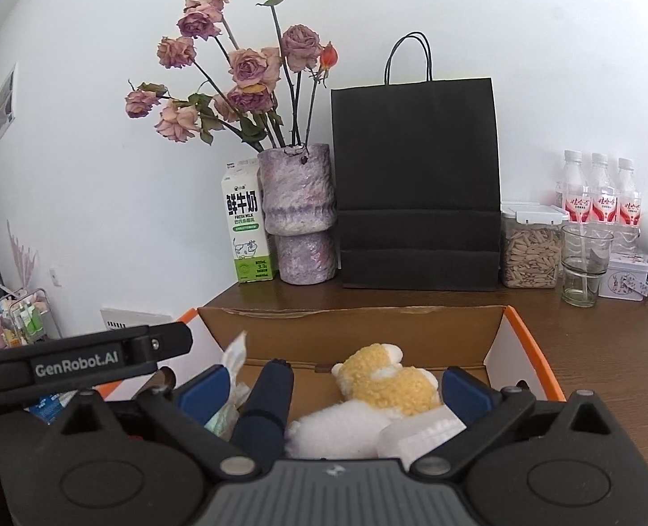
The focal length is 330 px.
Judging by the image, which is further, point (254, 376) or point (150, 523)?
point (254, 376)

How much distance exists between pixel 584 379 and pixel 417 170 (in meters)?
0.36

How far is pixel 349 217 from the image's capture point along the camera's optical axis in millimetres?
519

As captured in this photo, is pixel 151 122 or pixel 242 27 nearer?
pixel 242 27

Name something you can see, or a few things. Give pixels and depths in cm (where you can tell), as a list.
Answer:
- white packet (419,436): 15.3 cm
- glass (585,264)
- jar (531,246): 43.6 cm
- box (354,329): 31.4 cm
- dark blue case (267,403): 20.0 cm

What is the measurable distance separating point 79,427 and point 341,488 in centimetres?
7.0

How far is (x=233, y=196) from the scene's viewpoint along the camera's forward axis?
23.39 inches

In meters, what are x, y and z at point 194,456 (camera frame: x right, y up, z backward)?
(-0.027, -0.039, -0.056)

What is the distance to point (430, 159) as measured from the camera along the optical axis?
45.4cm

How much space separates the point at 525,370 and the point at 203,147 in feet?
2.41

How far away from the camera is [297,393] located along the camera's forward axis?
30.4cm

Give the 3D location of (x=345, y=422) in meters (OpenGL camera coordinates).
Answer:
(0.013, -0.101, -0.195)

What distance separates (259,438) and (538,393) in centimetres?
18.1

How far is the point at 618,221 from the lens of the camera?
1.361 feet

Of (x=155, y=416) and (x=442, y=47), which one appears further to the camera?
(x=442, y=47)

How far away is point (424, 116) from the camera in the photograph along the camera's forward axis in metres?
0.44

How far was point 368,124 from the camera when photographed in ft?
1.56

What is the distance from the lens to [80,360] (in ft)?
0.32
